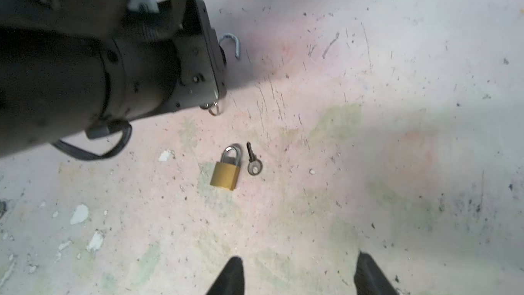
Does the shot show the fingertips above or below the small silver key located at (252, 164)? below
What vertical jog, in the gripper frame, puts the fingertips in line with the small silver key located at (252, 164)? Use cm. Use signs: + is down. 5
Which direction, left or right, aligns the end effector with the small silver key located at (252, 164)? left
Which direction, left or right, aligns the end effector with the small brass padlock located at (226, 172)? left
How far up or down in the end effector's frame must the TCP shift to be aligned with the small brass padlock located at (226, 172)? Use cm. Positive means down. 5
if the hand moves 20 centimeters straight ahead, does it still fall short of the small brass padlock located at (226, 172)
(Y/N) N
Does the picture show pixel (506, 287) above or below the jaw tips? below
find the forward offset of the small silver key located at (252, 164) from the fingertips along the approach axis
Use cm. 12
